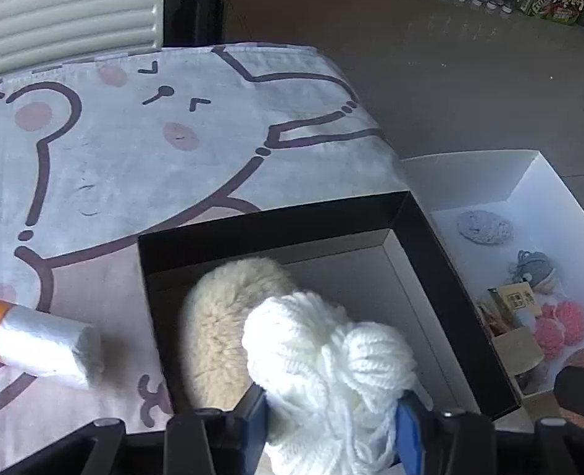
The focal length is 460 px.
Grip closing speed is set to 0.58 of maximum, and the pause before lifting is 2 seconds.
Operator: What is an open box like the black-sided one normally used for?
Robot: It is normally used for holding and storing things.
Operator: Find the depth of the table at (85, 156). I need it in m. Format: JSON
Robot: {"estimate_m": 0.401}
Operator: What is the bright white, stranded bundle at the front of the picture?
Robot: It looks like a bundle of white yarn.
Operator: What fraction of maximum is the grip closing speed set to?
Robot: 0.58 of maximum
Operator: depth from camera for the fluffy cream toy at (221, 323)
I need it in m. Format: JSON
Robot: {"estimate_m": 0.245}
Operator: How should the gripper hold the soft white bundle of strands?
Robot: Gently, without snagging loose strands.
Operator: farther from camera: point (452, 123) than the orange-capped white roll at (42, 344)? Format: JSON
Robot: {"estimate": true}
